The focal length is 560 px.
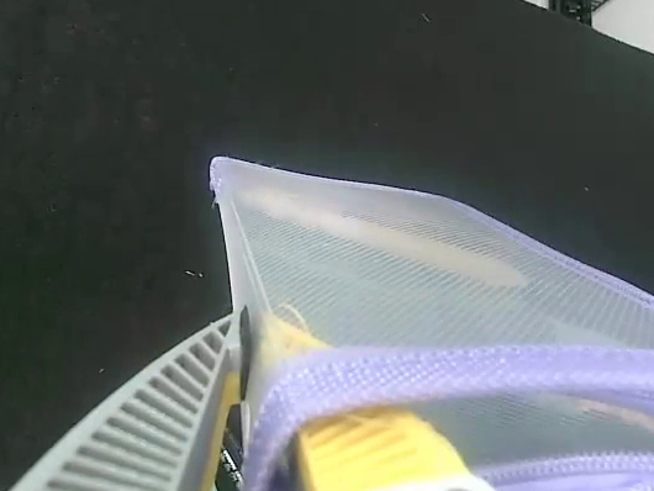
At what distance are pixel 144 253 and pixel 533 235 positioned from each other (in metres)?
0.219

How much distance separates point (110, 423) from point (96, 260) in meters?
0.181

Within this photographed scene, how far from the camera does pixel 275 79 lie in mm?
309

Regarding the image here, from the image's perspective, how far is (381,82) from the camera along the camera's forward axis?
0.329 meters

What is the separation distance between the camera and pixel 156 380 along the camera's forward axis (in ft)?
0.348

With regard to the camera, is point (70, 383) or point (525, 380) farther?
point (70, 383)

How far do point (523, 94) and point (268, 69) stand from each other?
0.533 feet

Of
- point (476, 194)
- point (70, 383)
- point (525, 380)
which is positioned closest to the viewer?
point (525, 380)

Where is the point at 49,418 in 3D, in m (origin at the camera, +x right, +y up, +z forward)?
(-0.118, -0.074, 0.237)

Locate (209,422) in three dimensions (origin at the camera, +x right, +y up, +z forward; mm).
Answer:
(-21, -32, 100)

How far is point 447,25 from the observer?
1.155 feet

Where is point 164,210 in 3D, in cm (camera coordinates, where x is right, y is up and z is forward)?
(-8.0, 1.7, 27.3)

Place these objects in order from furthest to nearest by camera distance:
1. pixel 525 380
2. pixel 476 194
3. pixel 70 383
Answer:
1. pixel 476 194
2. pixel 70 383
3. pixel 525 380

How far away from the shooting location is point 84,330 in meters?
0.249

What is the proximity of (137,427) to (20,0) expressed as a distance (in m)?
0.269

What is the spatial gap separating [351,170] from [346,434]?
227mm

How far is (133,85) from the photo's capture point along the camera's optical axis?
0.284 m

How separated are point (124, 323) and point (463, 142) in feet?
0.703

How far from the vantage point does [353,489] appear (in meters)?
0.083

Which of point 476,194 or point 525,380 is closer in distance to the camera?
point 525,380

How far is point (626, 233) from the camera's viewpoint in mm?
355

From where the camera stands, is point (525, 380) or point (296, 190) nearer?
point (525, 380)

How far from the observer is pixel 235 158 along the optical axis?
29.1 cm
